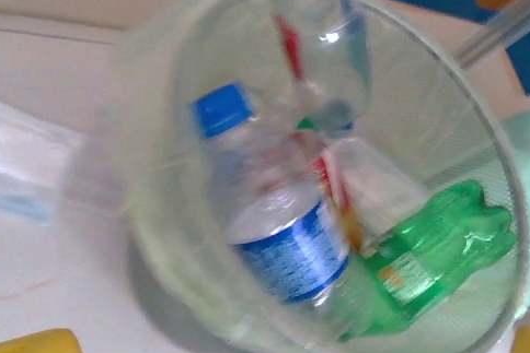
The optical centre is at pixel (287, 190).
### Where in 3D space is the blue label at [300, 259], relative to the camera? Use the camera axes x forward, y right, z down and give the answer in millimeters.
(217, 7, 35)

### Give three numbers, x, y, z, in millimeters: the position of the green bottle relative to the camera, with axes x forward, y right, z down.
(284, 113, 30)

